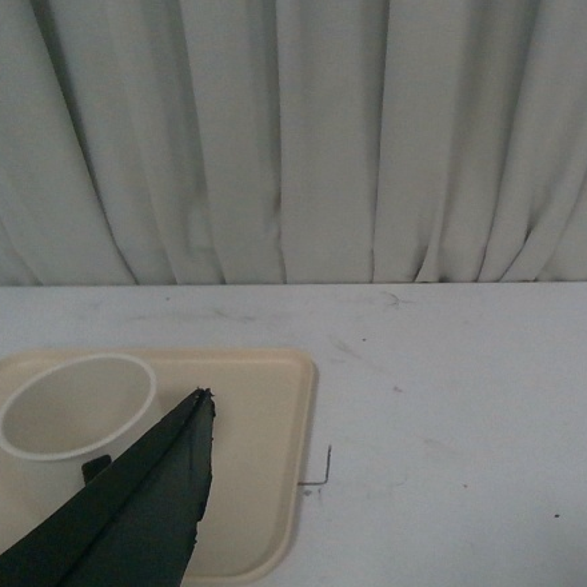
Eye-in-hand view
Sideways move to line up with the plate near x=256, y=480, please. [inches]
left: 3.5 in
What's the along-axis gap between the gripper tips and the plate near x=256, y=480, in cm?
18.4 cm
